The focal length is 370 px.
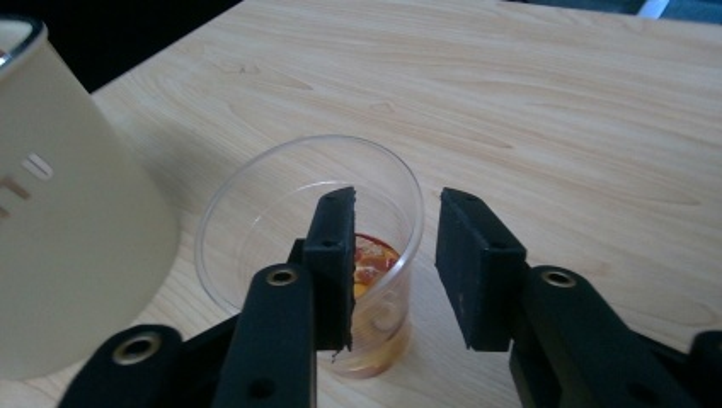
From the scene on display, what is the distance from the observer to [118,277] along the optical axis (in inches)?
7.71

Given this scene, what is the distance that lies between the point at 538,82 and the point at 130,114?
36.6 cm

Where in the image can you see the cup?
(280,194)

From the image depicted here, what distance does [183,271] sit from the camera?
0.23 meters

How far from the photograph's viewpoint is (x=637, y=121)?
0.770ft

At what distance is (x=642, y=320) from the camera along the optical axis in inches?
6.36

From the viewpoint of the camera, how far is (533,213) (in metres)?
0.21

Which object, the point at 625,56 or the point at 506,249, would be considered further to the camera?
the point at 625,56

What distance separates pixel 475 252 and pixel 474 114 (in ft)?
0.69

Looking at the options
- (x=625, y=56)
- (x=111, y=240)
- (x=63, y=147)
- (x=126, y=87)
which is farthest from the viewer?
(x=126, y=87)

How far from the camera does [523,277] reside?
0.07 m

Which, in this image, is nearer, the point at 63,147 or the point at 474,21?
the point at 63,147

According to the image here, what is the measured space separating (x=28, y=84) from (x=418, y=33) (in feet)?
1.00

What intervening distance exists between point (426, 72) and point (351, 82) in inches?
2.53

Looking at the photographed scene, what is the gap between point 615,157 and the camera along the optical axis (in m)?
0.22

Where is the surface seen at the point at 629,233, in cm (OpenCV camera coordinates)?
(13.7, 1.5, 18.8)

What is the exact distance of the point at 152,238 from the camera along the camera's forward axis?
0.22m

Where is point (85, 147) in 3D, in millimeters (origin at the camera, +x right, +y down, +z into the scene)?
(-130, -27, 174)
